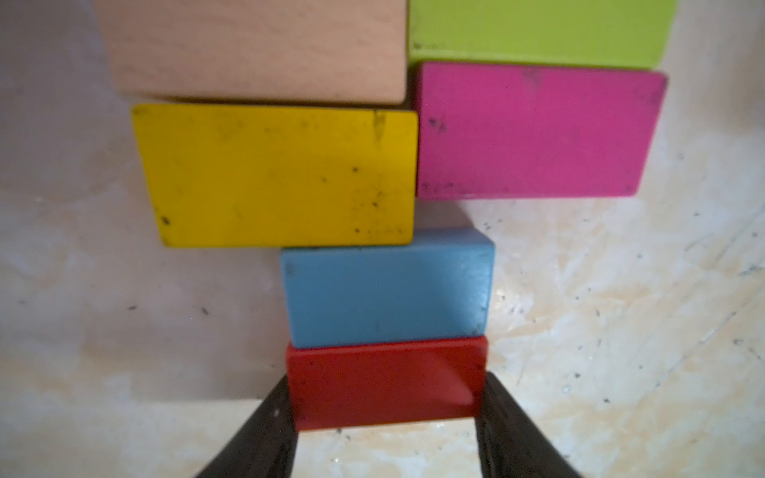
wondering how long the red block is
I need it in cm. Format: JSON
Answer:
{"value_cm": 6}
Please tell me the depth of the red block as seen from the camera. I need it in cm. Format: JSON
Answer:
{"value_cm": 8}
